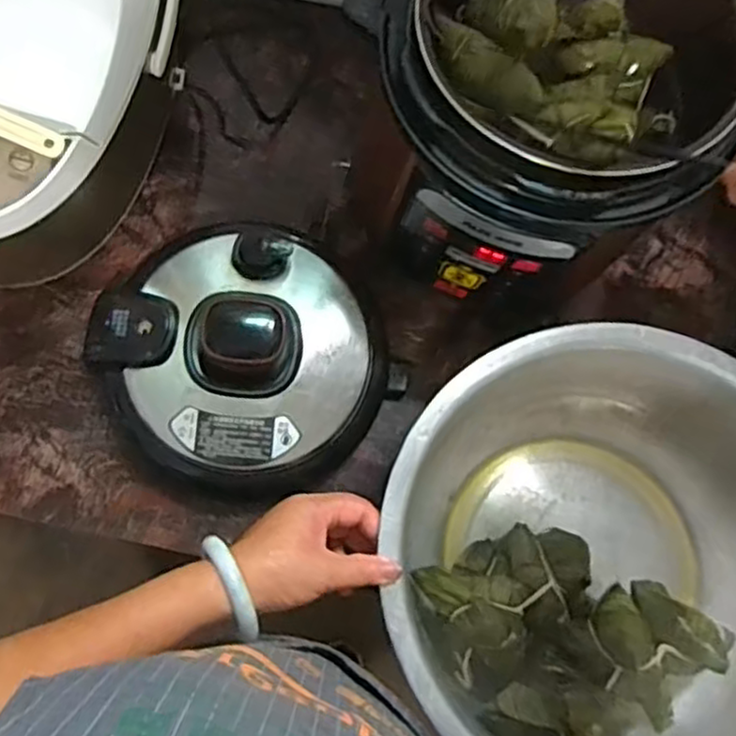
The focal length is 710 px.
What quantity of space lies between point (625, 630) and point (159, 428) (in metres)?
0.381

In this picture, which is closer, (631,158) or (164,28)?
(631,158)

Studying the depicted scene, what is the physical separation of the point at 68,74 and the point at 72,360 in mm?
262

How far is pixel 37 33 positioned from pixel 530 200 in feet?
1.190

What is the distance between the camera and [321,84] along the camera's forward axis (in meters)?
0.734

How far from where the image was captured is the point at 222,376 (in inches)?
23.34

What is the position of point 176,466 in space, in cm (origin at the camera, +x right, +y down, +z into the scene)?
(-17.1, 8.6, 61.0)

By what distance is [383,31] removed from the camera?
20.28 inches

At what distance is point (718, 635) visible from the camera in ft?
1.818

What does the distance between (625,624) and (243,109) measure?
563mm

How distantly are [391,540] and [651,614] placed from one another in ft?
0.662

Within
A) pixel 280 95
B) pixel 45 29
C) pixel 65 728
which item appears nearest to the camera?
pixel 65 728

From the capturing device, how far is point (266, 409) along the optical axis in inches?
23.35

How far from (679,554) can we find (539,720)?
0.223 metres

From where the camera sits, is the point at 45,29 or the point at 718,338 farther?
the point at 718,338

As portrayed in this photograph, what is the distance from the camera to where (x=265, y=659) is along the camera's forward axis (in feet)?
1.301

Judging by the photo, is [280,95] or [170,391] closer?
[170,391]

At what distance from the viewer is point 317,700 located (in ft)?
1.238

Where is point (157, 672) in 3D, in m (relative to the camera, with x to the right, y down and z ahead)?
(-0.101, 0.144, 0.326)

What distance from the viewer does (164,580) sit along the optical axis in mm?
453

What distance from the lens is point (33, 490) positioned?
0.597 metres

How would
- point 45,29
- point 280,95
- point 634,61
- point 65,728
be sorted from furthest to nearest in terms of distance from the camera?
point 280,95
point 634,61
point 45,29
point 65,728

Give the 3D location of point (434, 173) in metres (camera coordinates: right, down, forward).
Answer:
(0.044, -0.140, 0.519)
